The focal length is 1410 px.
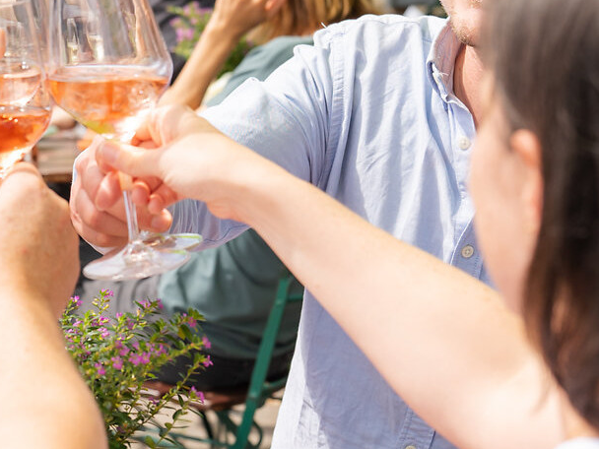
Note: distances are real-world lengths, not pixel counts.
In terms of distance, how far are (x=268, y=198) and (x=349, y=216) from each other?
86 mm

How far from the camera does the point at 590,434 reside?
1.13m

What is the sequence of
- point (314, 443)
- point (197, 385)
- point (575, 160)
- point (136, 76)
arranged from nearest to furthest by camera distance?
point (575, 160)
point (136, 76)
point (314, 443)
point (197, 385)

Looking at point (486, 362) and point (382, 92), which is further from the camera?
point (382, 92)

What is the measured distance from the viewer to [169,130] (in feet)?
5.22

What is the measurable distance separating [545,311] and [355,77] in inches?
41.2

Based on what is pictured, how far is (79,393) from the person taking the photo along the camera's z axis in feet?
3.71

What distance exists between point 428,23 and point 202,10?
245 centimetres

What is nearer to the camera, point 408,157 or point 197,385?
point 408,157

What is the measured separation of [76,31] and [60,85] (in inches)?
2.6

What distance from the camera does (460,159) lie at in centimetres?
200

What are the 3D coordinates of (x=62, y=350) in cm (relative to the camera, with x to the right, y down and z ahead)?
(-20, 11, 117)

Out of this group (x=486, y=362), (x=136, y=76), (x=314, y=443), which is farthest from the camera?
(x=314, y=443)

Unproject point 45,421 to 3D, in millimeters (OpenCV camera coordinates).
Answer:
(-198, 155, 1093)

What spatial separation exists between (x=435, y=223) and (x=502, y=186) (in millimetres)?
928

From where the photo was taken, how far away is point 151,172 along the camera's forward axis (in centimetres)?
158

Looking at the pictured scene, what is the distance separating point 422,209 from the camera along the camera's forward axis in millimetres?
2013

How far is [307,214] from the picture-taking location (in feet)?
4.49

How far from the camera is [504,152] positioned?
107cm

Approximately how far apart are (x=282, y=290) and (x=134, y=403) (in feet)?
4.24

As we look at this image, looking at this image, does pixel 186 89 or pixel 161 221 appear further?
pixel 186 89

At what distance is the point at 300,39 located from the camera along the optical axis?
3.37 m

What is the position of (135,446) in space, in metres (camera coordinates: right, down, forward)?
(-0.38, 0.51, 3.25)
